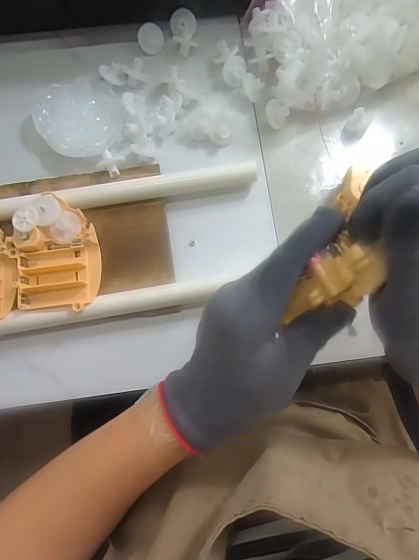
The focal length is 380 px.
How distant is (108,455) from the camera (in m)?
0.243

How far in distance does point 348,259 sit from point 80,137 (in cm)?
29.9

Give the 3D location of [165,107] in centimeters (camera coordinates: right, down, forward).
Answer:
(-4.4, -17.3, 38.1)

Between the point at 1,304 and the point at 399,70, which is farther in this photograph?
the point at 399,70

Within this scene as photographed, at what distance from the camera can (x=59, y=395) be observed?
13.49 inches

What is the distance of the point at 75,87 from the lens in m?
0.389

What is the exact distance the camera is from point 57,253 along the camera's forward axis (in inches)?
13.21

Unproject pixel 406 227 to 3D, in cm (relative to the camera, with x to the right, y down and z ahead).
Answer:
(8.9, -2.4, 17.1)

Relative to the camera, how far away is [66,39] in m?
0.414

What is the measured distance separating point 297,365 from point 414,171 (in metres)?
0.118

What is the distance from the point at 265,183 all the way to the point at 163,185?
0.102 m

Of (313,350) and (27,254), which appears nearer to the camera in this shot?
(313,350)

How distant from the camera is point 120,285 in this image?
1.132 feet

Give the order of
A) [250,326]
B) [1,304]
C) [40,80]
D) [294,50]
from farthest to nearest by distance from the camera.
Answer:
[40,80]
[294,50]
[1,304]
[250,326]

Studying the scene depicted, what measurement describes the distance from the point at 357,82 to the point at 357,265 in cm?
26.3

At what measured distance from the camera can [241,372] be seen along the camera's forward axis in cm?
20.9

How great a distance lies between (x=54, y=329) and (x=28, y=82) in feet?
0.871

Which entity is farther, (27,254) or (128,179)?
(128,179)

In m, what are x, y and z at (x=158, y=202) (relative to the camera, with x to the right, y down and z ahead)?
(-0.050, -0.076, 0.371)

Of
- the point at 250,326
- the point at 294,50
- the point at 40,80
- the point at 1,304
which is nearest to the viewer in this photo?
the point at 250,326

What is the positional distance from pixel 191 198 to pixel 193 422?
8.85 inches

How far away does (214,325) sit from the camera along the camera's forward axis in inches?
8.77

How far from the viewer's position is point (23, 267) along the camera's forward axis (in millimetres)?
330
